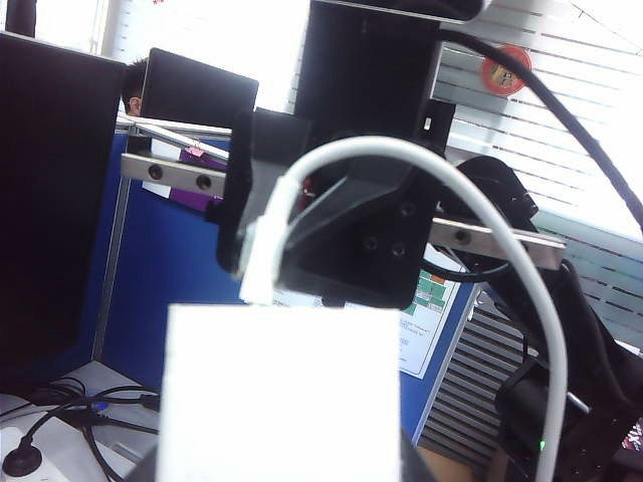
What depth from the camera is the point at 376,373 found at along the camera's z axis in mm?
99

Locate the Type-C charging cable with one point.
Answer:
(519,257)

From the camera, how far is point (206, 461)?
0.10 m

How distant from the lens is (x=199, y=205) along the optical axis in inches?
29.66

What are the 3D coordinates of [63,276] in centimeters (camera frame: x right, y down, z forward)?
(-29.6, 3.8, 50.9)

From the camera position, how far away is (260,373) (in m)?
0.10

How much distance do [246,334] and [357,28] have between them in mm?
119

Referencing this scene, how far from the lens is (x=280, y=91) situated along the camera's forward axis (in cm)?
194.4

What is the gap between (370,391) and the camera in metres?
0.10

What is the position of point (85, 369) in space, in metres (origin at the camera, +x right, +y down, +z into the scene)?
(-0.456, 0.237, 0.857)

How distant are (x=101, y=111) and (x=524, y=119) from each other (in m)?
1.58

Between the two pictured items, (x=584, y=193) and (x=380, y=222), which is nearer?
(x=380, y=222)

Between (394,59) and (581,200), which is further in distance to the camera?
(581,200)

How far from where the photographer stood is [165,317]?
81.7cm

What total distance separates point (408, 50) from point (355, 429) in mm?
131

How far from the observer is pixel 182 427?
0.10m

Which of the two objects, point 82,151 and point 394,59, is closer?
point 394,59

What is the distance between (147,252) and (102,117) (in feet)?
1.24
